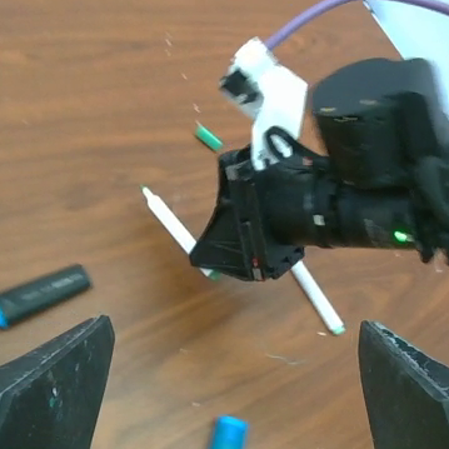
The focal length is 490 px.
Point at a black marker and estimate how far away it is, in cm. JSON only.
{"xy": [4, 309], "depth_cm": 35.8}
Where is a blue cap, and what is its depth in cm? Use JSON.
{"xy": [229, 430], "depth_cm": 39.1}
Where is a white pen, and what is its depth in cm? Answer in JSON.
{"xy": [161, 211], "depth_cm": 46.2}
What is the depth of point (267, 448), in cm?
41.3
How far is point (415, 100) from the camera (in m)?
0.246
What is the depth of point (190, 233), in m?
0.478
